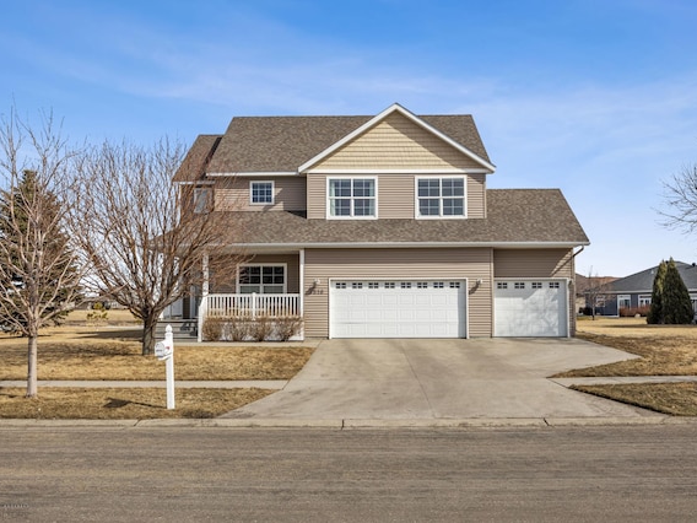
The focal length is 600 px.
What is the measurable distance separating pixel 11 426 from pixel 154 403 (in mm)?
2337

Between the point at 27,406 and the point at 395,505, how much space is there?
8096 millimetres

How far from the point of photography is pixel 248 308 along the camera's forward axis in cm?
2126

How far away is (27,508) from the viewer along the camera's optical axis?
5.65m

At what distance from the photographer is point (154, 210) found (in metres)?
16.7

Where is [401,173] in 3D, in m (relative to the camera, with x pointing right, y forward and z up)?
(2.04, 22.84, 3.35)

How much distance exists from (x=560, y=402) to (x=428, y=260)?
10822mm

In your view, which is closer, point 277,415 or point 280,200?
point 277,415

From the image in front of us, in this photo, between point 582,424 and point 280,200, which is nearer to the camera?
point 582,424

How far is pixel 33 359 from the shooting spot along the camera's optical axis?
11833mm

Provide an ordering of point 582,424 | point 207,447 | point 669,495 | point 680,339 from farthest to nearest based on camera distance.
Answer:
1. point 680,339
2. point 582,424
3. point 207,447
4. point 669,495

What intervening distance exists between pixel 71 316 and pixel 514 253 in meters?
45.9

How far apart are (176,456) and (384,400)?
15.8ft

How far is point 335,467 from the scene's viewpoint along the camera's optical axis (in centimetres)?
714

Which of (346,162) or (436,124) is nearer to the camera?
(346,162)

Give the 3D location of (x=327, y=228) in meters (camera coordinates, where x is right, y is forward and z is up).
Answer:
(-0.80, 22.20, 1.21)

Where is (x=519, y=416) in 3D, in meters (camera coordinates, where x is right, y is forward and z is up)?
(2.89, 10.11, -2.62)

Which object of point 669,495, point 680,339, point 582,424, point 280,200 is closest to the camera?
point 669,495

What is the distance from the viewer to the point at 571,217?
76.1ft

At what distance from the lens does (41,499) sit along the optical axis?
19.5 ft

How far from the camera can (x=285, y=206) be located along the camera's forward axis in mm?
24114

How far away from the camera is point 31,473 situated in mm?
6891

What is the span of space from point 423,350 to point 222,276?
265 inches
